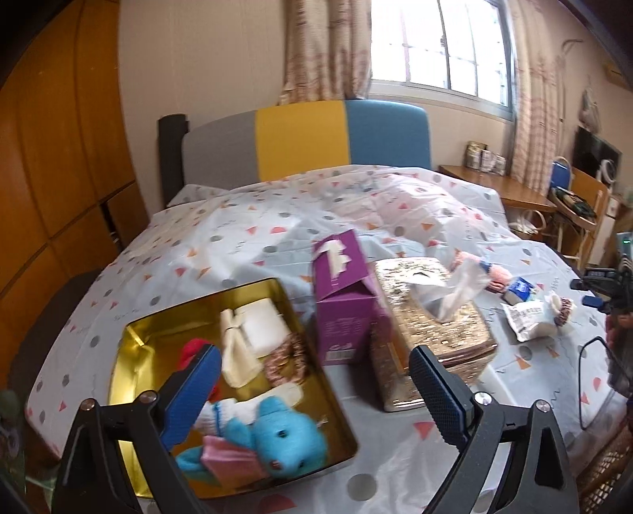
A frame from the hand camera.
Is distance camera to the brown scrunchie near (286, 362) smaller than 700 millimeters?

yes

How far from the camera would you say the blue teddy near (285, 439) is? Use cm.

16.7 centimeters

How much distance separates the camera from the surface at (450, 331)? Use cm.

20.6 centimeters

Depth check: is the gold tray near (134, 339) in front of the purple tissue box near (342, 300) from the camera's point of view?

no

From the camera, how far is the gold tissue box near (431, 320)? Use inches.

8.6 inches

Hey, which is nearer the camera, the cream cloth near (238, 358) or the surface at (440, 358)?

the surface at (440, 358)

